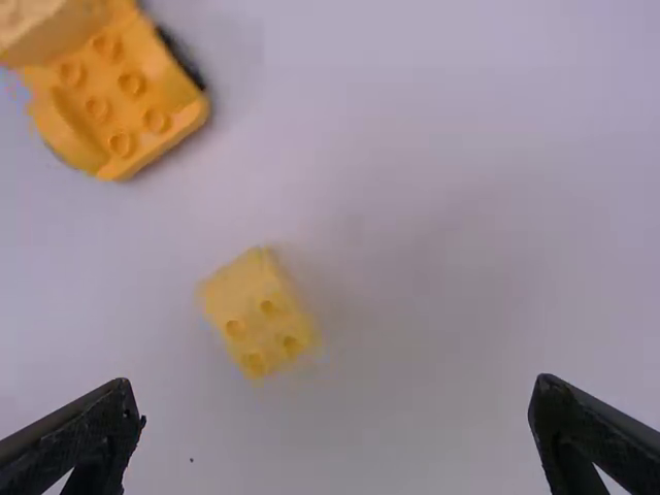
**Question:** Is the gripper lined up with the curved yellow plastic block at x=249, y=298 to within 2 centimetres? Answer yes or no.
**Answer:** No

